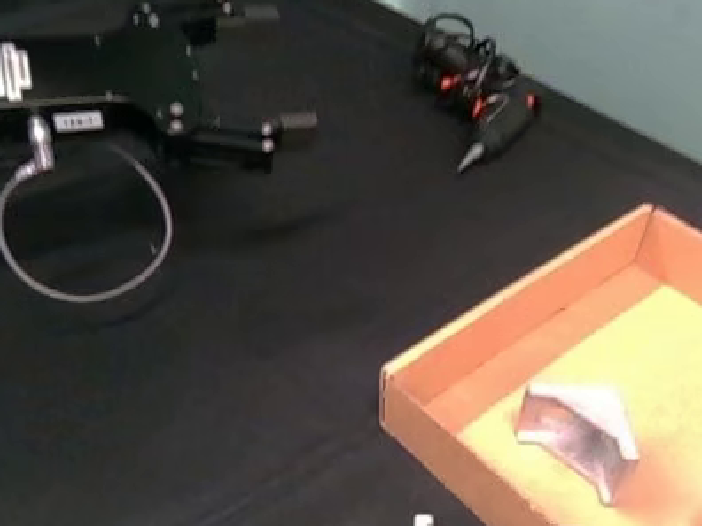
Operator: Need depth of pixel <334, 140> from the camera. In inches, please.
Robot: 20.5 in.
Operator: How far does the camera sit from pixel <642, 48> (inches)?
Robot: 32.3 in.
Operator: Depth estimate for pixel <500, 209>, please. In inches, please.
Robot: 18.1 in.
Operator: Need to know if pixel <676, 179> is further from the camera than pixel <282, 507>. Answer yes or no.
Robot: Yes.
Operator: What's the difference between how far pixel <234, 186> is and how far pixel <444, 348> is from the camera (inches)?
Robot: 6.1 in.
Operator: Estimate, in the real 3D scene, the distance from pixel <334, 140> to pixel <444, 348>. In inches, please.
Robot: 9.8 in.
